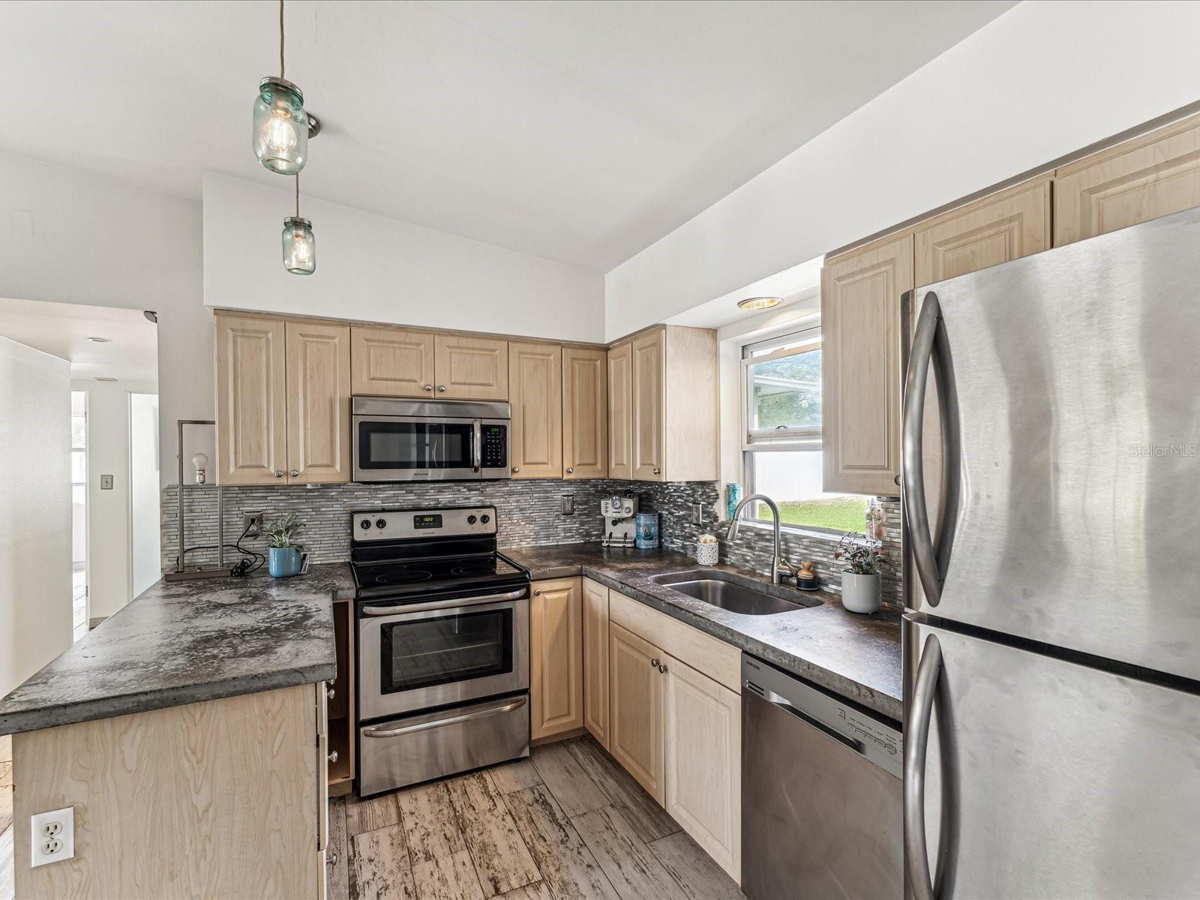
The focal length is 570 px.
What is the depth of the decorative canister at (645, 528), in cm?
330.3
